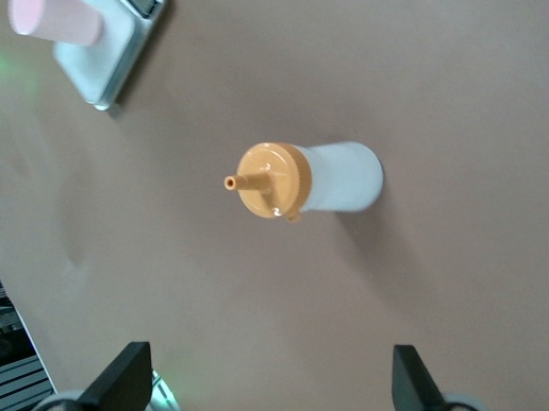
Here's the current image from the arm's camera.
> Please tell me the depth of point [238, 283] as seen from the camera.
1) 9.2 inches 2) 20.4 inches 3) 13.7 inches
2
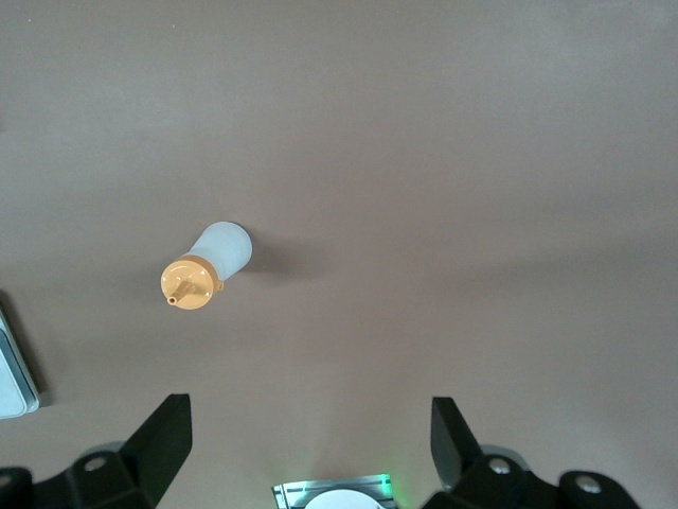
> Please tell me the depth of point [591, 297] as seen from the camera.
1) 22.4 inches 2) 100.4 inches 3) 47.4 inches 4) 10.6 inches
1
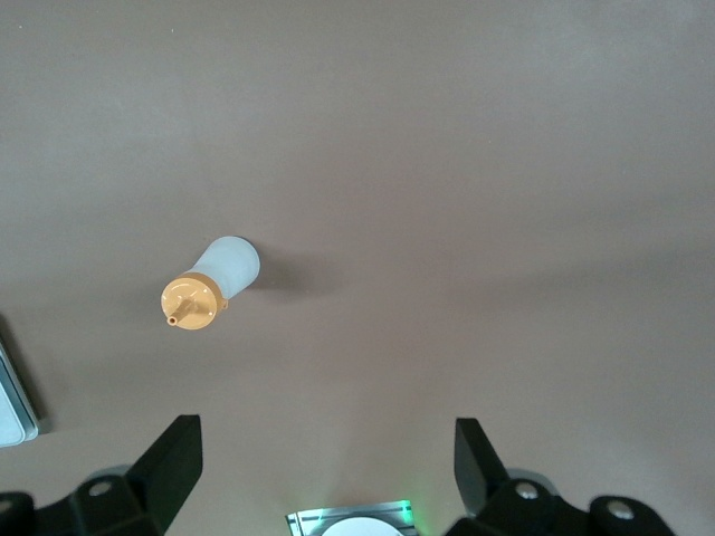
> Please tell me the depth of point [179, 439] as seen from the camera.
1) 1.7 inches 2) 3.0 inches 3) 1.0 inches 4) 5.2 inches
4
